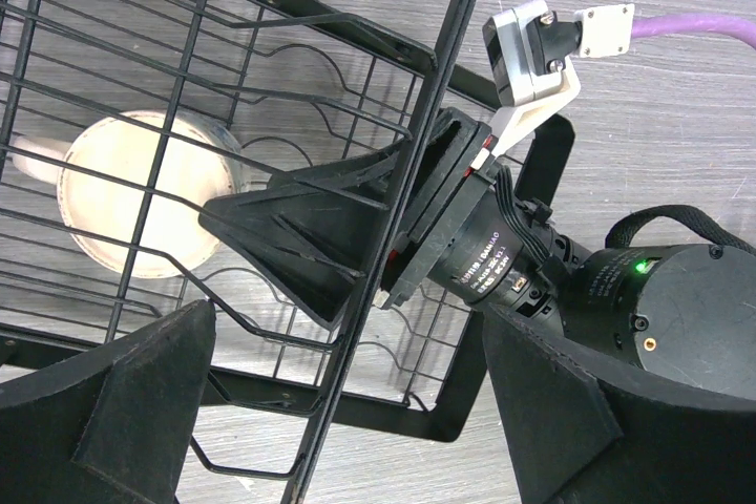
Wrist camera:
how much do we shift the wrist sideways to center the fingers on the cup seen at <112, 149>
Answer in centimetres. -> left by 10.0 centimetres
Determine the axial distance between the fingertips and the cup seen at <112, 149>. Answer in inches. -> approx. 2.9 inches
